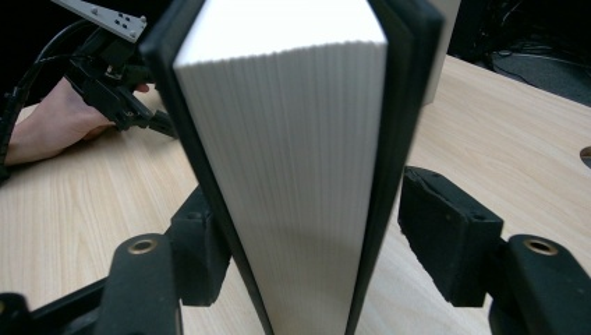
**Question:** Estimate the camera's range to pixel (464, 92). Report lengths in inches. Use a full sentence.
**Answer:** Along the camera's viewing axis, pixel (464, 92) is 15.3 inches out.

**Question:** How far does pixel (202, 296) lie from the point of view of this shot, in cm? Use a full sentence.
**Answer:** From the viewpoint of this photo, pixel (202, 296) is 7.3 centimetres away.

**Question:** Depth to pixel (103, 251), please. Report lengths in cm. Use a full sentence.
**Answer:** The distance between the lens and pixel (103, 251) is 26.3 centimetres.

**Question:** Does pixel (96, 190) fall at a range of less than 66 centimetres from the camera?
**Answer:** Yep

